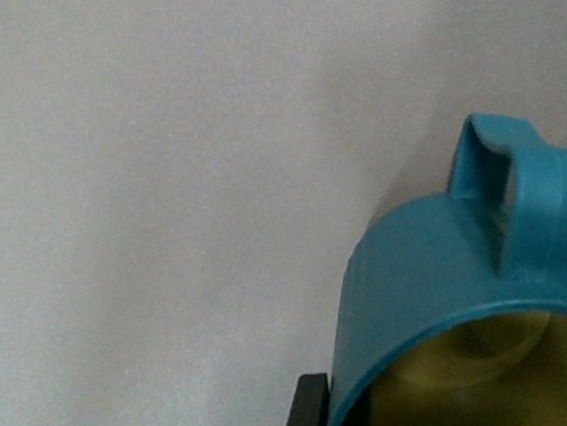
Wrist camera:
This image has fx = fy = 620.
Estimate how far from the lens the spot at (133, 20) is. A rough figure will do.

21 cm

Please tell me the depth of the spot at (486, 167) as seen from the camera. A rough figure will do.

18 cm

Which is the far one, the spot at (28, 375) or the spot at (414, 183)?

the spot at (28, 375)

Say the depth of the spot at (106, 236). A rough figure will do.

23 cm

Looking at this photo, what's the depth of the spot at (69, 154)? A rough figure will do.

23 cm

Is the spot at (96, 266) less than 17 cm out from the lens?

no

